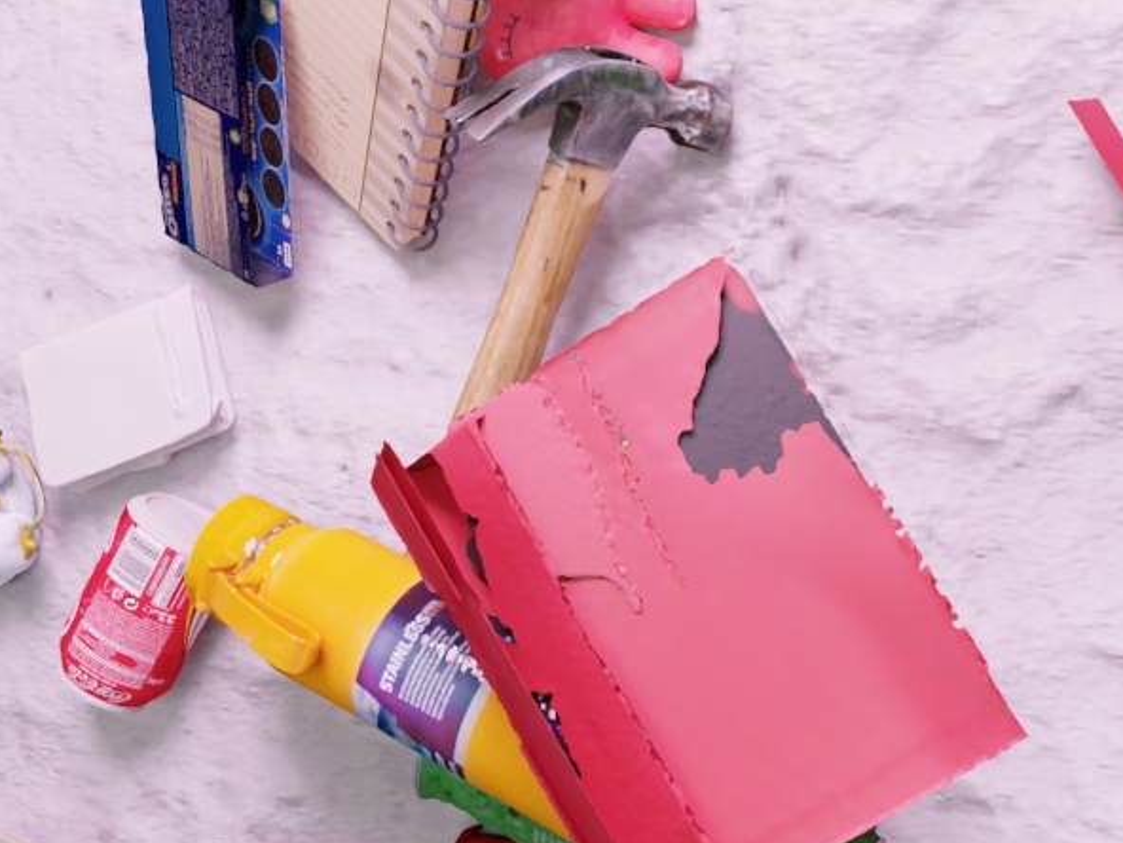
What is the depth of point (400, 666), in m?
0.75
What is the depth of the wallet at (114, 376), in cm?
91.6
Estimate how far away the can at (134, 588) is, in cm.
90.6
